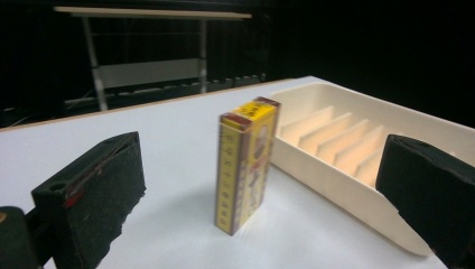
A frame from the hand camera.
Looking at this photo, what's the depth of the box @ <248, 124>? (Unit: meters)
0.178 meters
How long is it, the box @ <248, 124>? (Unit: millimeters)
126 millimeters
